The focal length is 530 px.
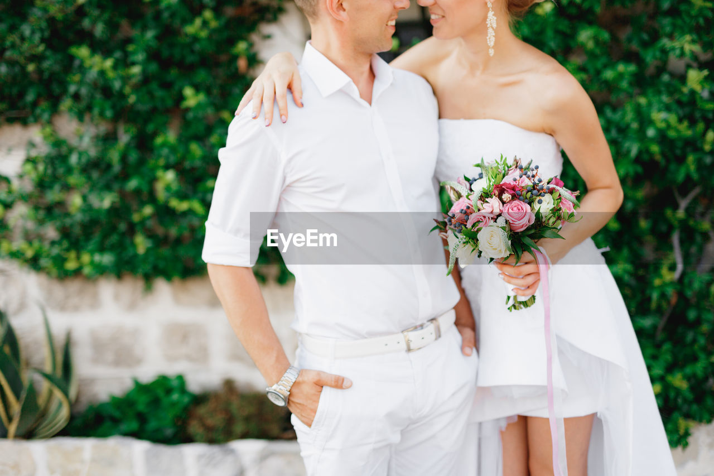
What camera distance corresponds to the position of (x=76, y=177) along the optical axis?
134 inches

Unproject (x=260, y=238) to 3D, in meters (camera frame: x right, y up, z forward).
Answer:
(-0.34, 0.00, 1.85)

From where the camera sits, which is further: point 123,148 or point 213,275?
point 123,148

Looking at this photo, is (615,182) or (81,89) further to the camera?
(81,89)

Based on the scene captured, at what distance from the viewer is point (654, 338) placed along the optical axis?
10.3ft

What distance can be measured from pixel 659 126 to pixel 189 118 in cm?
269

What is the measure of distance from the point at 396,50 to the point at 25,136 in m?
2.48

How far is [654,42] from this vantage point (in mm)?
2926

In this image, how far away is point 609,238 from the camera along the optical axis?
3.09 m

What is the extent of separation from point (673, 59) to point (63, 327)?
4185 millimetres

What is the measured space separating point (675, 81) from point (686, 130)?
0.88 ft

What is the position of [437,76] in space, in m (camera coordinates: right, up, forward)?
(0.35, 0.70, 2.30)

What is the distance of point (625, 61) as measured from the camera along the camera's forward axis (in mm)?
2998

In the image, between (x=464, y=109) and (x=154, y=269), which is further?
(x=154, y=269)

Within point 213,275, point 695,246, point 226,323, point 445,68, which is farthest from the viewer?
point 226,323

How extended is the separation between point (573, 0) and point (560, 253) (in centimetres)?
165

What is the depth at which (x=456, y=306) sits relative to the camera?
2270mm

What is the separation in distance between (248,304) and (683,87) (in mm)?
2525

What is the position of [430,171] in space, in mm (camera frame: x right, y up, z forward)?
(280, 251, 2016)

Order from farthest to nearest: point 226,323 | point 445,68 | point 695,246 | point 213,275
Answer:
point 226,323 → point 695,246 → point 445,68 → point 213,275

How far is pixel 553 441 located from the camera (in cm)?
189

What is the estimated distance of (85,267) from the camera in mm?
3469

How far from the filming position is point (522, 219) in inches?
64.9
